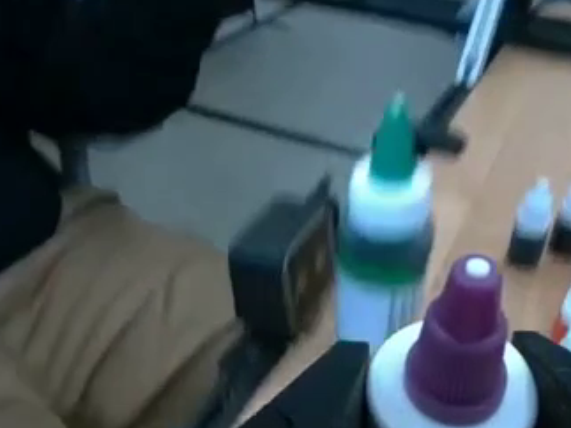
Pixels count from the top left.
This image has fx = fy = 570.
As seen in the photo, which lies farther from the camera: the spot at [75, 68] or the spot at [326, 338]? the spot at [75, 68]
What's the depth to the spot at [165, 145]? about 202.3 cm
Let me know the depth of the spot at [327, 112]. about 219.5 cm
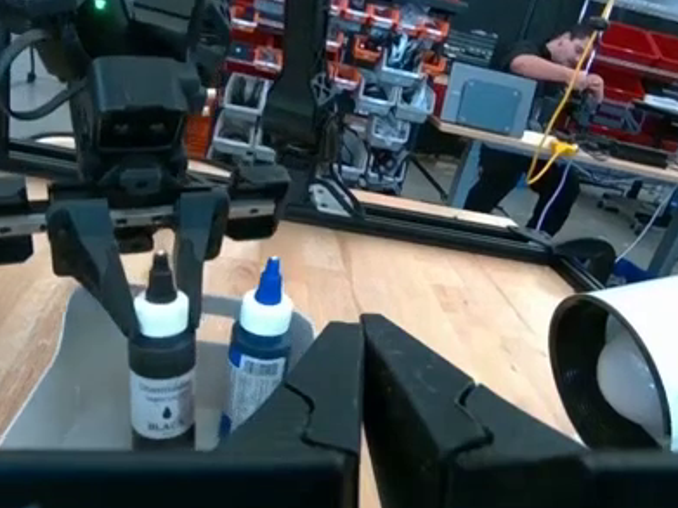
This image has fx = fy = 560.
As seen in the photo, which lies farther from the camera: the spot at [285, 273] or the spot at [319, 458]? the spot at [285, 273]
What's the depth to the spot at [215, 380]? about 35.9 cm
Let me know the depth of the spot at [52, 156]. about 67.3 cm
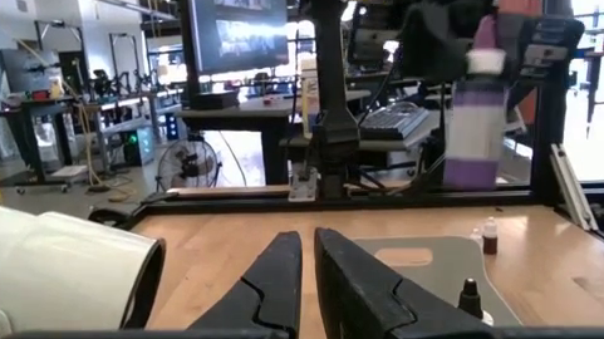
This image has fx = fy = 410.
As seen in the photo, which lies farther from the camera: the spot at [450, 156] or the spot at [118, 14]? the spot at [118, 14]
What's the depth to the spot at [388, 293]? about 6.9 cm
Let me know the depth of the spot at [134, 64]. about 478.3 cm
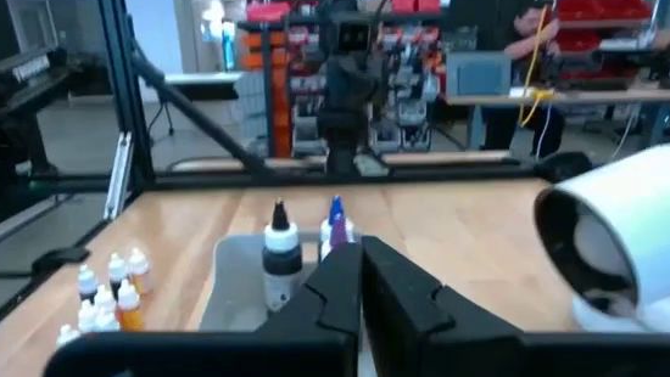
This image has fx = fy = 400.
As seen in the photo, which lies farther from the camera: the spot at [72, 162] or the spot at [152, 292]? the spot at [72, 162]
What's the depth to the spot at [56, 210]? about 262.3 cm
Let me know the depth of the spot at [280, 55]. about 240.2 cm
